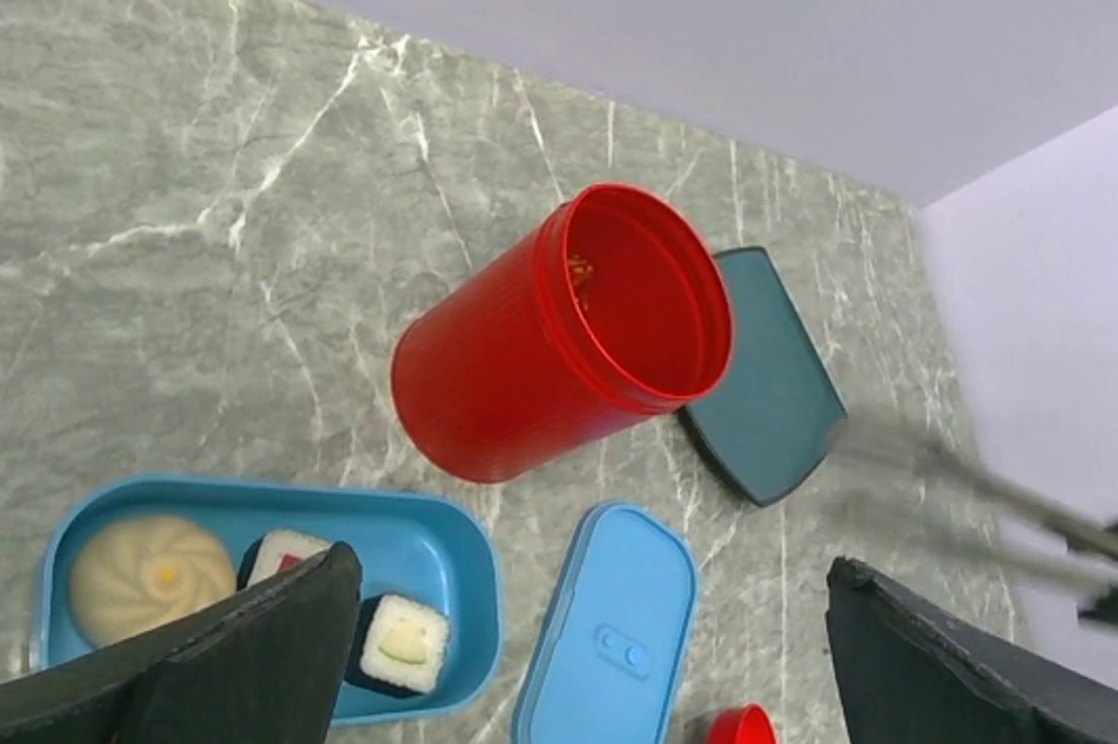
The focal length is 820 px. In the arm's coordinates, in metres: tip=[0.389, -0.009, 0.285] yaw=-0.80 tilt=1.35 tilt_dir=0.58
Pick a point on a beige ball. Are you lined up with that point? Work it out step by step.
Beige ball: pixel (149, 575)
Spot straight below the gripper: (190, 703)
Error right in the picture ~ -0.033 m
Error up in the picture ~ 0.041 m
Picture right, in the arm's axes = (cos(yaw), sin(yaw)) = (cos(-0.80), sin(-0.80)) = (0.697, -0.717)
Picture up, in the arm's axes = (-sin(yaw), cos(yaw)) = (0.717, 0.697)
Move = error right * picture right + error up * picture up = -0.033 * (0.697, -0.717) + 0.041 * (0.717, 0.697) = (0.006, 0.052) m
New position = tip + move = (0.389, -0.009) + (0.006, 0.052) = (0.395, 0.043) m
Distance to move = sqrt(0.006**2 + 0.052**2) = 0.052 m
Lined up (within 0.02 m)? 0.052 >= 0.02, so no
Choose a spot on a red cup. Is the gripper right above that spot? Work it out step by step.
Red cup: pixel (563, 334)
Spot straight below the gripper: (190, 703)
Error right in the picture ~ 0.081 m
Error up in the picture ~ 0.146 m
Picture right, in the arm's axes = (cos(yaw), sin(yaw)) = (cos(-0.80), sin(-0.80)) = (0.697, -0.717)
Picture up, in the arm's axes = (-sin(yaw), cos(yaw)) = (0.717, 0.697)
Move = error right * picture right + error up * picture up = 0.081 * (0.697, -0.717) + 0.146 * (0.717, 0.697) = (0.161, 0.044) m
New position = tip + move = (0.389, -0.009) + (0.161, 0.044) = (0.550, 0.035) m
Distance to move = sqrt(0.161**2 + 0.044**2) = 0.167 m
Lined up (within 0.02 m)? 0.167 >= 0.02, so no
